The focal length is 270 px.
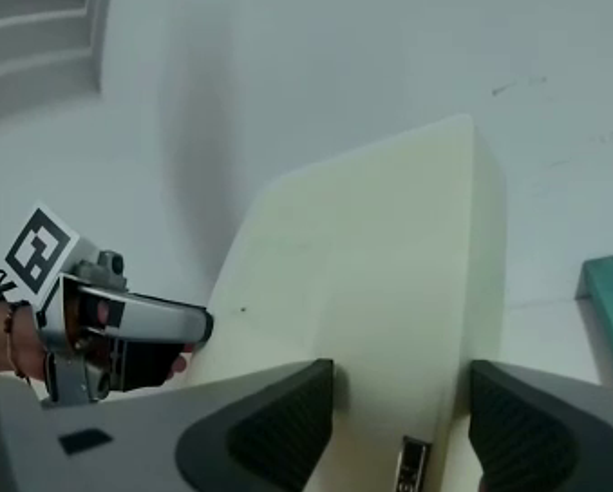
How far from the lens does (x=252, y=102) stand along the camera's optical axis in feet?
1.499

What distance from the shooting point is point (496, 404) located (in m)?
0.071

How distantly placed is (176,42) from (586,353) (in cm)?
89.2

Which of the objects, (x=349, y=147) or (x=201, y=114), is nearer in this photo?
(x=349, y=147)

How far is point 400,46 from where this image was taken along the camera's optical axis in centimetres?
27.9

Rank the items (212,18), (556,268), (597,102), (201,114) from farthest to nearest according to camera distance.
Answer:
(201,114) > (212,18) > (556,268) > (597,102)

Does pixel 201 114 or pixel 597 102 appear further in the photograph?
pixel 201 114

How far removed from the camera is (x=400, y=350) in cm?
10.4

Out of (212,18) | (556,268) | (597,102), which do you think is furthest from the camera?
(212,18)

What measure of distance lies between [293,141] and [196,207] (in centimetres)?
37.1

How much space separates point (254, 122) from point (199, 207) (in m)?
0.301

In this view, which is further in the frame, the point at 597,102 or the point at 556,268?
the point at 556,268

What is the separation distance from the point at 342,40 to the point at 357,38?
23mm

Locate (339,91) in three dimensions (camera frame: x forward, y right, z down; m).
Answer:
(0.358, 0.036, -0.221)

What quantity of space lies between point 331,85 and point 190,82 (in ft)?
1.128

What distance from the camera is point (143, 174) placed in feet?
2.646

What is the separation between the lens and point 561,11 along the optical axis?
0.147m

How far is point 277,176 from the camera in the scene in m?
0.497

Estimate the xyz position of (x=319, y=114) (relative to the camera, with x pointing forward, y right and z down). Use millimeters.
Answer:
(393, 11, -198)

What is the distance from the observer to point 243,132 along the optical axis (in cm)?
50.0

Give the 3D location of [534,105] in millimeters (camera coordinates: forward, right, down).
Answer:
(216, 252, -165)

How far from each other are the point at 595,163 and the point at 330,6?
0.414m

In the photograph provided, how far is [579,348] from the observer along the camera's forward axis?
217 millimetres
